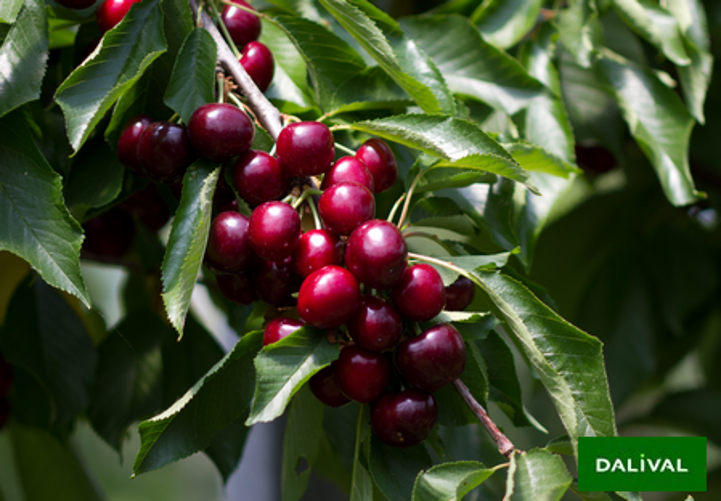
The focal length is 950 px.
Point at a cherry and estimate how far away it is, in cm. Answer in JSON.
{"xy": [432, 357], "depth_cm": 34.9}
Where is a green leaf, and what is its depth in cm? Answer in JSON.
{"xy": [448, 143], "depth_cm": 38.0}
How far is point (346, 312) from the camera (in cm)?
35.3
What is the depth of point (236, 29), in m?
0.444
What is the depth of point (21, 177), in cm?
38.0
